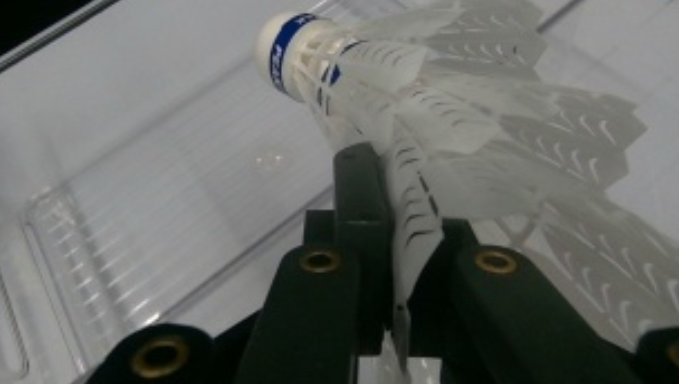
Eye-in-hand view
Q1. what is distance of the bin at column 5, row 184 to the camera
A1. 286 mm

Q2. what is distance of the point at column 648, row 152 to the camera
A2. 220 mm

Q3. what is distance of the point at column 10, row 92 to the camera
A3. 327 mm

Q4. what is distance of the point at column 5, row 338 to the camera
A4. 239 mm

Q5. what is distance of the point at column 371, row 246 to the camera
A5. 81 mm

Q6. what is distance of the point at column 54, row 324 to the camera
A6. 237 mm

